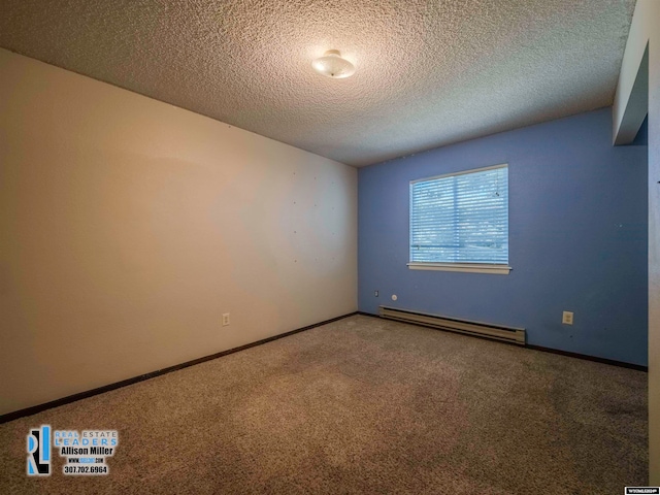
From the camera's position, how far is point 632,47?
61.3 inches

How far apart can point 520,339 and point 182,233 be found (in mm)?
3490

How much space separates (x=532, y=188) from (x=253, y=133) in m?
2.99

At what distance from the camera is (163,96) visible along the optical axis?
2.31 m

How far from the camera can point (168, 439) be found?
1541 mm

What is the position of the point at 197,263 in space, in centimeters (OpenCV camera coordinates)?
(-124, 15, 261)

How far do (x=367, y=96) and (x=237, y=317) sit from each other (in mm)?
2426

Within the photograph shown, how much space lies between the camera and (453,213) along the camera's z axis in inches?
136

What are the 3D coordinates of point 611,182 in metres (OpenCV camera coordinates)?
(2.48, -0.58, 2.47)

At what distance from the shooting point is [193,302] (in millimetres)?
2584

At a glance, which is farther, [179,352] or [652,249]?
[179,352]

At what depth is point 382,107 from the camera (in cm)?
253

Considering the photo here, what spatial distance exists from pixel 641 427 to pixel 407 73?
103 inches

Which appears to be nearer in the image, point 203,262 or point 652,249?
point 652,249

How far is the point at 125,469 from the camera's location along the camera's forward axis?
1.34m

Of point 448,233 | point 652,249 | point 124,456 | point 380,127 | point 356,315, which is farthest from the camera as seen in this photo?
point 356,315

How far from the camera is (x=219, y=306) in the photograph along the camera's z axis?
2768mm

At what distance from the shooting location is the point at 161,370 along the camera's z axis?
7.77 feet

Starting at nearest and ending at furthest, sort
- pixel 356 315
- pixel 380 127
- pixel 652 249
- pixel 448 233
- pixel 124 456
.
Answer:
pixel 652 249 < pixel 124 456 < pixel 380 127 < pixel 448 233 < pixel 356 315

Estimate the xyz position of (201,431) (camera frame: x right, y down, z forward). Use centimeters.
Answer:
(-74, 106, 161)

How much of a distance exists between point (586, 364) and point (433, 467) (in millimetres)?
2092

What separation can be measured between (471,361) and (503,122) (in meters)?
2.37

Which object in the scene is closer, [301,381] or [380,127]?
[301,381]
